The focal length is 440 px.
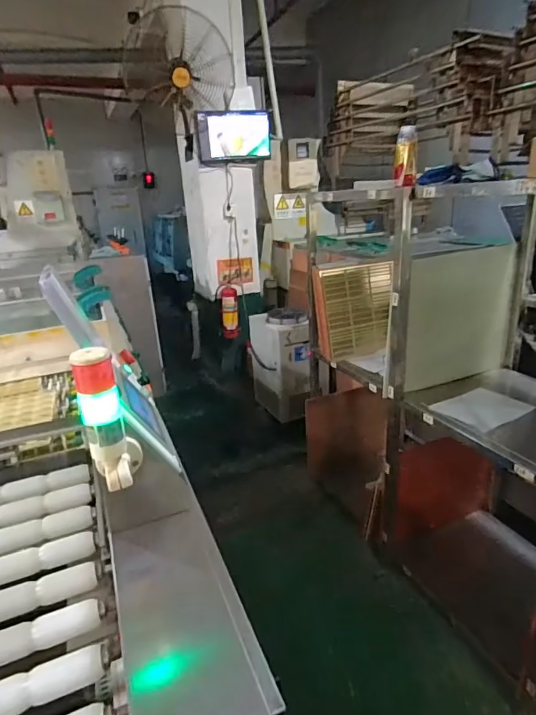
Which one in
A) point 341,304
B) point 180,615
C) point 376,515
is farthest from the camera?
point 341,304

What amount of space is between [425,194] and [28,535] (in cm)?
132.4

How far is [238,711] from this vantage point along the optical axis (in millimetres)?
467

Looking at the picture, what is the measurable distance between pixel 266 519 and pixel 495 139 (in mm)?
2175

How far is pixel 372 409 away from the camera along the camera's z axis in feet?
7.67

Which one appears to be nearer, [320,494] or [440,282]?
[440,282]

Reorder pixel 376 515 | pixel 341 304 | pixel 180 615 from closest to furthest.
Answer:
pixel 180 615 < pixel 376 515 < pixel 341 304

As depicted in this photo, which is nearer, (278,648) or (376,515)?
(376,515)

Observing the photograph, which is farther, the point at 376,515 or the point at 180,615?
the point at 376,515

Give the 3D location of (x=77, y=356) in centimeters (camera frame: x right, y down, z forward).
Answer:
(-25.0, -0.2, 57.4)

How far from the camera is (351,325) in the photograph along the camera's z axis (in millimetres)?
2036

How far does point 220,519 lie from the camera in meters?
2.60

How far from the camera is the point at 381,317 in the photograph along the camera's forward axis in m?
2.07

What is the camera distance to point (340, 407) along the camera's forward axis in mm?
2373

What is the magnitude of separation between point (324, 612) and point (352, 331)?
152.6 cm

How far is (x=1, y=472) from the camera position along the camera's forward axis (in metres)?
1.01

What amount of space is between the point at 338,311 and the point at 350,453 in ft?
2.82

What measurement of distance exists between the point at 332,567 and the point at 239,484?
0.69 metres

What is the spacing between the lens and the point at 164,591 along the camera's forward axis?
619mm

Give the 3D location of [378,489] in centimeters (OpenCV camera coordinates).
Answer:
(45.8, 54.7, 181.3)

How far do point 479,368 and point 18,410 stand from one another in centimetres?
171.1

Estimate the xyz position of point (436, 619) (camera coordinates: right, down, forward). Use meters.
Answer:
(0.623, 0.971, 1.616)

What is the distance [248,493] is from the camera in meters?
2.63
